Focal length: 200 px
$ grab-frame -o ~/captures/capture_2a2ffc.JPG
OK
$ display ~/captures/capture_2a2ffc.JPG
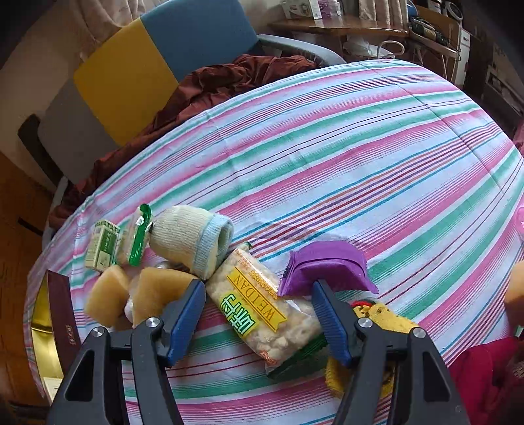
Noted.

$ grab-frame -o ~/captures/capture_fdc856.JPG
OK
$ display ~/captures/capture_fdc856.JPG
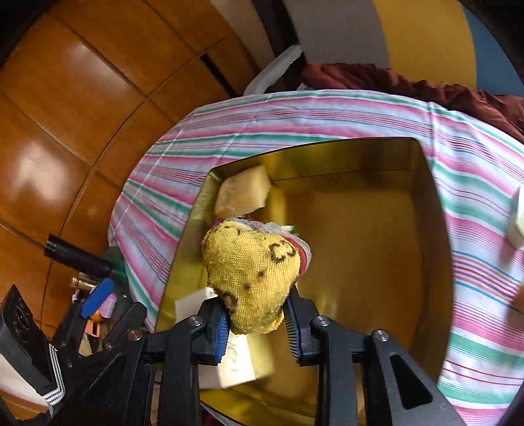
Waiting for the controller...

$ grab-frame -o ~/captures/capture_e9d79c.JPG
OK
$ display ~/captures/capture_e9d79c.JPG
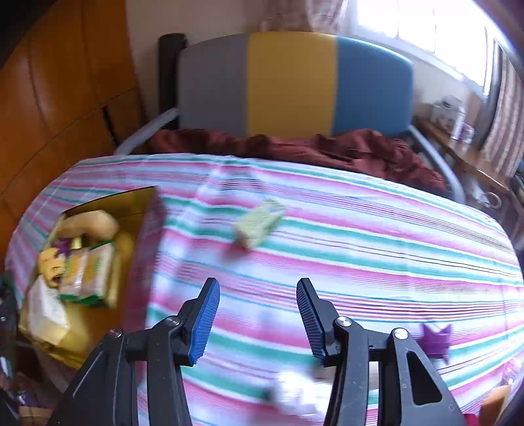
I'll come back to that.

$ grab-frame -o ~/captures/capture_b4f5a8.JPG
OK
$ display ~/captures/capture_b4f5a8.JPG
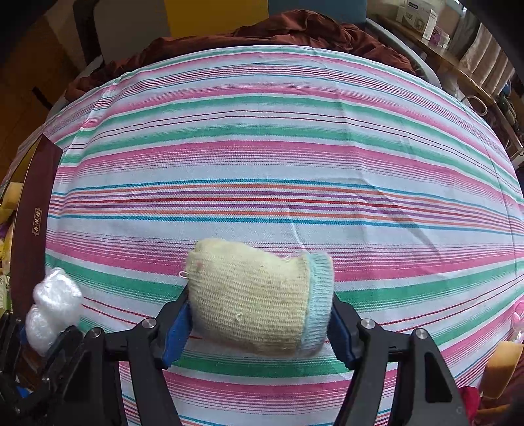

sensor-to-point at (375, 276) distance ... 117 millimetres
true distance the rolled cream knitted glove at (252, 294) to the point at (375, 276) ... 89 millimetres
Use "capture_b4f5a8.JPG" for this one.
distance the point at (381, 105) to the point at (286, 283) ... 226 millimetres
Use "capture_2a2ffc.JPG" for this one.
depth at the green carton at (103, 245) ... 214 millimetres
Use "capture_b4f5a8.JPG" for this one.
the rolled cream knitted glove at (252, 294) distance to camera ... 84 millimetres
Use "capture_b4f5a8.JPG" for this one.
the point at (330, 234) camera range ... 129 millimetres
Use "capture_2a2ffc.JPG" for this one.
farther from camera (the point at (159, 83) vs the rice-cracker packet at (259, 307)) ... the point at (159, 83)
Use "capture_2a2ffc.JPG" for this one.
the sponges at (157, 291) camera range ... 130 millimetres
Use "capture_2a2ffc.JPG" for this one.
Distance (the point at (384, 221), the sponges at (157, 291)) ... 195 millimetres
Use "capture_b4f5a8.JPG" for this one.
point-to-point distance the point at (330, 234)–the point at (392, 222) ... 56 millimetres
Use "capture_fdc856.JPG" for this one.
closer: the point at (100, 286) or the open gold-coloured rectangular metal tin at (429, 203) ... the open gold-coloured rectangular metal tin at (429, 203)
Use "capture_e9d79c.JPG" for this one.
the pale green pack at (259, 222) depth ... 254 millimetres
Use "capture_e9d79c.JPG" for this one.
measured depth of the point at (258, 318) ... 205 millimetres
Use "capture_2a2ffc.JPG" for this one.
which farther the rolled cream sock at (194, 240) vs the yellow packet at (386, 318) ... the rolled cream sock
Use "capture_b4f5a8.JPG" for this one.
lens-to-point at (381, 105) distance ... 167 millimetres
